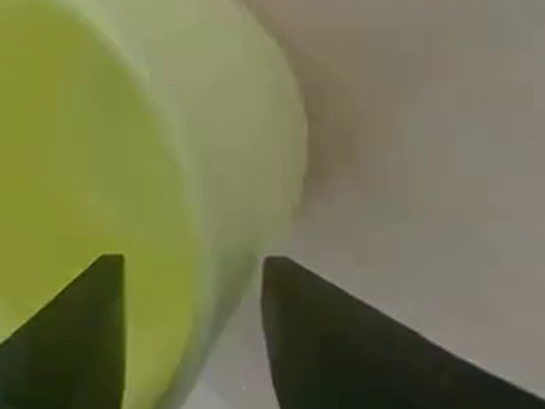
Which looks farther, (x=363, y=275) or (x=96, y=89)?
(x=363, y=275)

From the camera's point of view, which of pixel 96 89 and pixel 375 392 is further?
pixel 96 89

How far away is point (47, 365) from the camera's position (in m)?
0.063

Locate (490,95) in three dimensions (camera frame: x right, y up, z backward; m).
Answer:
(0.053, 0.028, -0.169)

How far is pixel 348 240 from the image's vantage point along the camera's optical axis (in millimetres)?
191

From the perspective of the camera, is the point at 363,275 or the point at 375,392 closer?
the point at 375,392

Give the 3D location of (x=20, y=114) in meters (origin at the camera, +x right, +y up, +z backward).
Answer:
(-0.062, 0.022, -0.144)

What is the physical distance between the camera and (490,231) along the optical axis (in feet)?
0.582

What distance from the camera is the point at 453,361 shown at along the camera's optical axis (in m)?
0.073

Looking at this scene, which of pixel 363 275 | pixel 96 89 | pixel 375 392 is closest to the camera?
pixel 375 392

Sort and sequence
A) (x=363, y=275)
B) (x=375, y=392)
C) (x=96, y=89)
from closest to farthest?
1. (x=375, y=392)
2. (x=96, y=89)
3. (x=363, y=275)

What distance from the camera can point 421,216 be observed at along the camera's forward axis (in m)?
0.182

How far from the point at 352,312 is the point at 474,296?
0.361ft

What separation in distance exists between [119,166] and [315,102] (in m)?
0.060

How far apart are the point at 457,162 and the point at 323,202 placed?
0.124 ft

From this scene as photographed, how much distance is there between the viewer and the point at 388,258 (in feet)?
0.617

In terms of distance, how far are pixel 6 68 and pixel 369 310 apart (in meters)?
0.101

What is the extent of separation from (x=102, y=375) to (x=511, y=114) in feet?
0.426

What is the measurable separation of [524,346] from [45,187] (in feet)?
0.440

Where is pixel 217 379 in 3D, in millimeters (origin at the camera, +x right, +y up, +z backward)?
(-20, -61, -219)

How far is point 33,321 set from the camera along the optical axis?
0.074 metres

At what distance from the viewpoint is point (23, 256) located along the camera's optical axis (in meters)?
0.144

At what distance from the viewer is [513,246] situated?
17.7cm
